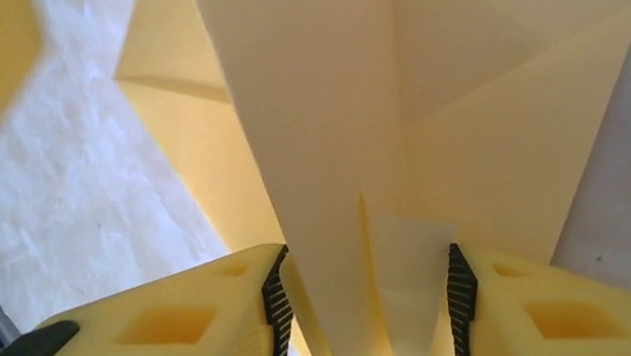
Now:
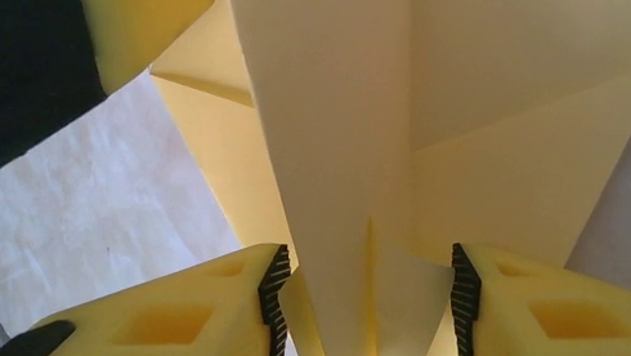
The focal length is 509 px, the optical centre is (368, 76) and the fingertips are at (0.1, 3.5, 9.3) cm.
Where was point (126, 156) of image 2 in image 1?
[115, 133]
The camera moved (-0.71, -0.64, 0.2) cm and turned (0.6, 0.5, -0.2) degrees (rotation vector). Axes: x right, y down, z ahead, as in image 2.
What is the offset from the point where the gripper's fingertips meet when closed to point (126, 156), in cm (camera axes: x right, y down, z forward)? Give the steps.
Match in image 1: (115, 133)
Lens distortion: small
Without the rotation = (115, 133) rotated by (-0.6, -0.5, 0.2) degrees = (109, 138)
Disparity in y = 138 - 156 = -18 px
Pixels from centre = 138 - 76 = 62 px
Depth = (focal length * move down - pixels from centre * move ahead) / disparity = (509 * (-0.64) - 62 * 0.2) / (-18) = (-325.76 - 12.4) / (-18) = -338.16 / (-18) = 18.8 cm
Right of the camera = (x - centre x) * depth / focal length = (126 - 368) * 18.8 / 509 = -8.9 cm
Down from the camera = (y - centre y) * depth / focal length = (156 - 76) * 18.8 / 509 = 3.0 cm
From the fingertips = (right, down, depth) - fingertips = (-8.9, 3.0, 18.8) - (0.1, 3.5, 9.3) = (-9.0, -0.5, 9.5) cm
If I closed now, would that point be between the fingertips? no
